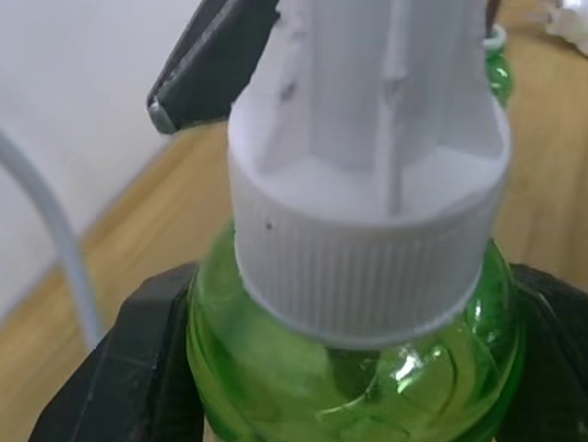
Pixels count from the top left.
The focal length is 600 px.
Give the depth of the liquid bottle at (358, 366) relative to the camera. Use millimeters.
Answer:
Roughly 64 millimeters from the viewpoint.
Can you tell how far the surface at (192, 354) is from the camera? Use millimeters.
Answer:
72 millimeters from the camera.
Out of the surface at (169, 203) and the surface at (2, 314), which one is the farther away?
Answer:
The surface at (169, 203) is further away.
